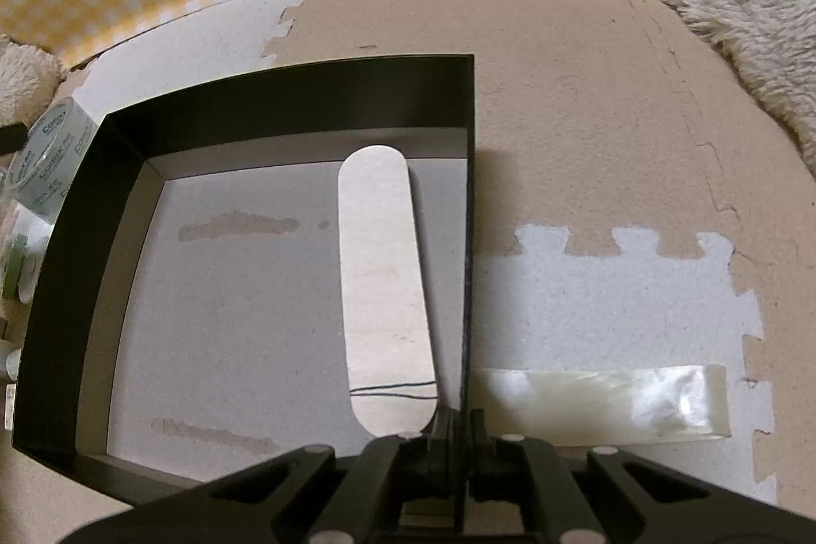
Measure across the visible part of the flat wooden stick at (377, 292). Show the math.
Actual size ≈ 3.4 cm
Edge pixels: (342, 296), (423, 287)
Size in pixels = √((423 − 342)² + (296 − 287)²) = 81 px
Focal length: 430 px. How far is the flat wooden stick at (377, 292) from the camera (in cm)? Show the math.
Depth = focal length × actual size / size in pixels = 430 × 3.4 / 81 = 18.0 cm
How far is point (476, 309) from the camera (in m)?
0.18
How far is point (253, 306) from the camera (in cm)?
18.5
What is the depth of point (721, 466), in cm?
15.9
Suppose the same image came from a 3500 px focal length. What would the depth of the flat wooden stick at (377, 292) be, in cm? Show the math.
Depth = focal length × actual size / size in pixels = 3500 × 3.4 / 81 = 146.9 cm
